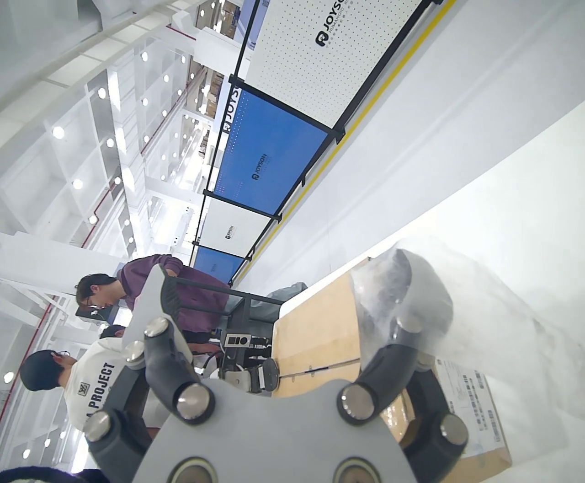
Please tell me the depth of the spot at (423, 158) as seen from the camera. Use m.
1.224
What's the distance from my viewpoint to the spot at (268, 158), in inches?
92.4
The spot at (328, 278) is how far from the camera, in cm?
66.5
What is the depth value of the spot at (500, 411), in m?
0.236
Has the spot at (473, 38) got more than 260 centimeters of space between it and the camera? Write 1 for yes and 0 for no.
0
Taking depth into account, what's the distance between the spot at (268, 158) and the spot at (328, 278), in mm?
1997
